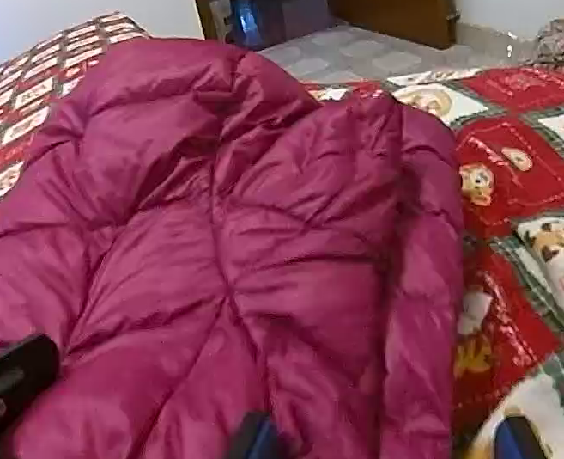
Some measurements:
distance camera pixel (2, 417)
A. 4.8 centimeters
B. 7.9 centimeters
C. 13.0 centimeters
C. 13.0 centimeters

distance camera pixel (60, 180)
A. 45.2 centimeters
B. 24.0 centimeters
B. 24.0 centimeters

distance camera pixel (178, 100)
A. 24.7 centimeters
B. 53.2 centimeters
A. 24.7 centimeters

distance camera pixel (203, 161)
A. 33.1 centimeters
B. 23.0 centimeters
B. 23.0 centimeters

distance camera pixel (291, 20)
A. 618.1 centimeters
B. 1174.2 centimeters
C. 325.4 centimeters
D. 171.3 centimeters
C. 325.4 centimeters

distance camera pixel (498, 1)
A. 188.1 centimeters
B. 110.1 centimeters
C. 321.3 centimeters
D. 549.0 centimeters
A. 188.1 centimeters

